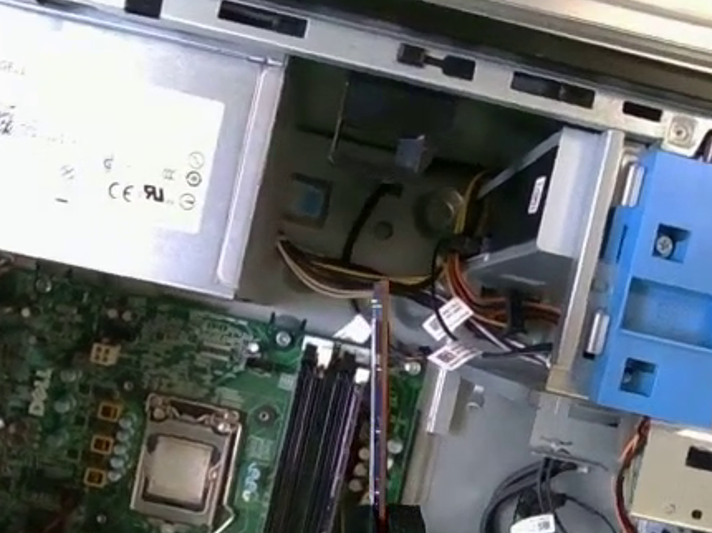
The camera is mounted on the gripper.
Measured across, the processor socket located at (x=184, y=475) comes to 51 millimeters.
